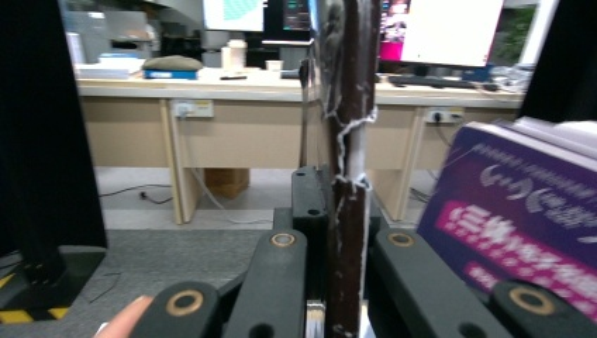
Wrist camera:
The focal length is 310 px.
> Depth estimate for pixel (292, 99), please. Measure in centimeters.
The depth is 138.6 cm.
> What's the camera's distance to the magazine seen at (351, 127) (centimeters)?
I'd say 5.6 cm.
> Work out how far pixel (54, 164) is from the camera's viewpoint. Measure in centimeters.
The depth is 105.3 cm.
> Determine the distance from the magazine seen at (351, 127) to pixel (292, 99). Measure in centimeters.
~136.6 cm
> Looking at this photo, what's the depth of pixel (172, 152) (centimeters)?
I'd estimate 146.3 cm.
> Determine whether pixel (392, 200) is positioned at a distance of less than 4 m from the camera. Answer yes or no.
yes
